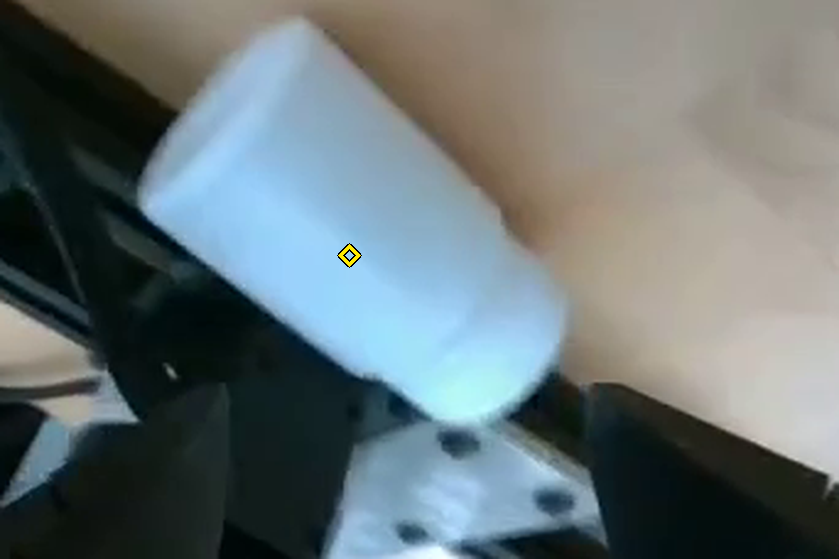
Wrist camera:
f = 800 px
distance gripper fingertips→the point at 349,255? 2.8 centimeters
